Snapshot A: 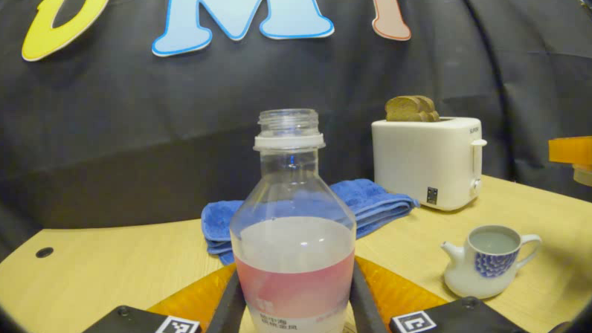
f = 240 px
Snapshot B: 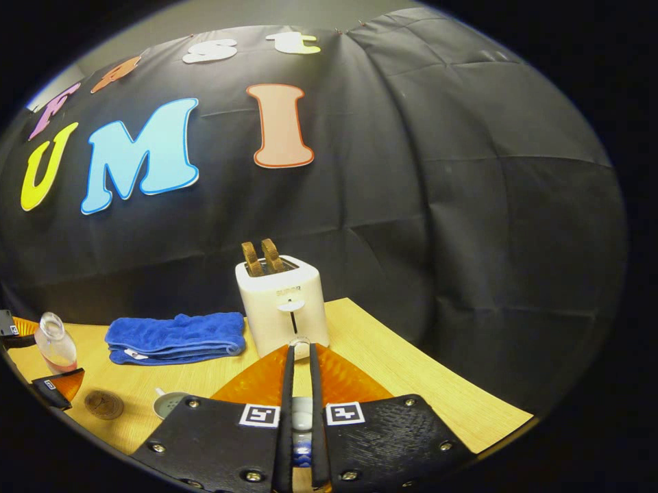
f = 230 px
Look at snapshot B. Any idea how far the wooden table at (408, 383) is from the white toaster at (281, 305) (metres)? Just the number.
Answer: 0.216
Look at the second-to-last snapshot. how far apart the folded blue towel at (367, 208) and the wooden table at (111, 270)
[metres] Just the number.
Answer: 0.439
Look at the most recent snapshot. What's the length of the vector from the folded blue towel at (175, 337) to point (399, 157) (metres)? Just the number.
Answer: 0.692
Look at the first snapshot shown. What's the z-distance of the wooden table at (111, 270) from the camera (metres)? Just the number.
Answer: 0.259
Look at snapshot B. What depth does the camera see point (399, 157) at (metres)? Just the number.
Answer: 0.503
